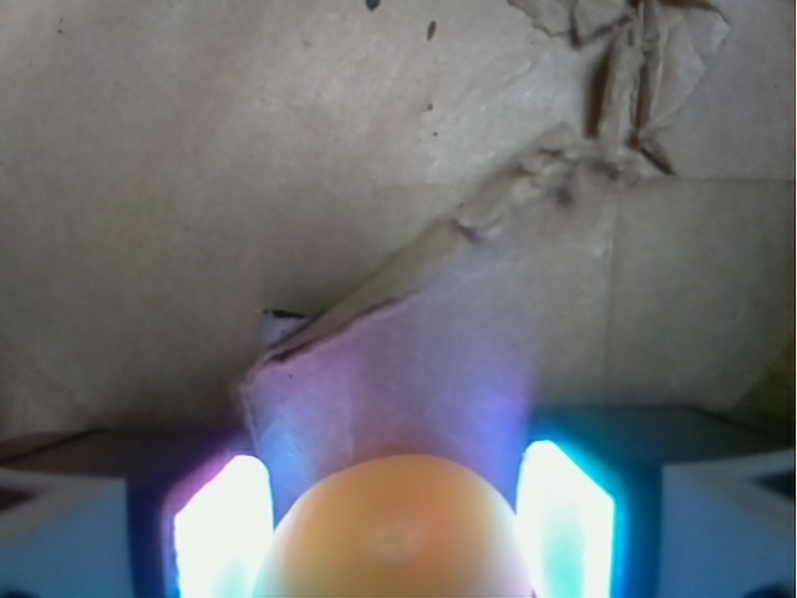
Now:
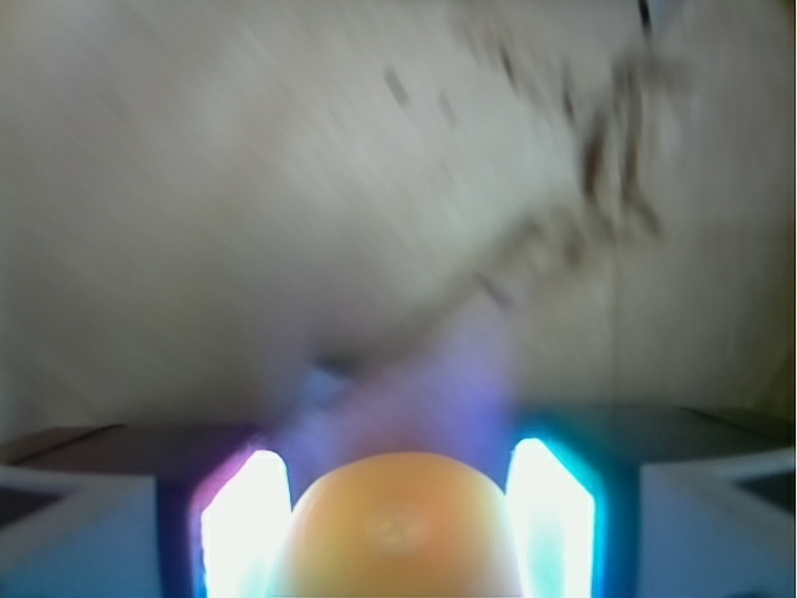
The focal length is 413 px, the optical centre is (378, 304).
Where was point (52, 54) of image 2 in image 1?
out of view
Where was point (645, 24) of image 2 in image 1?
out of view
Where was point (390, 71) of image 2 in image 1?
out of view
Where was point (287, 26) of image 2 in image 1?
out of view
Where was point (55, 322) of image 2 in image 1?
out of view
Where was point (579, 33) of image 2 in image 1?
out of view
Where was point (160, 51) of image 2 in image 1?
out of view
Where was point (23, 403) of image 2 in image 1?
out of view
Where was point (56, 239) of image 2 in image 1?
out of view
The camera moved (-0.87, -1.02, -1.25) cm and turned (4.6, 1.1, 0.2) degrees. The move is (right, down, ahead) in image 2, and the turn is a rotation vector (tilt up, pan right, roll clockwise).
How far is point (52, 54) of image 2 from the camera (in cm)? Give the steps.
Match in image 1: out of view, so can't triangulate
Depth ~ 6.1 cm
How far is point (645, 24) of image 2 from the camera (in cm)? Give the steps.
Match in image 1: out of view, so can't triangulate
Depth ~ 6.2 cm
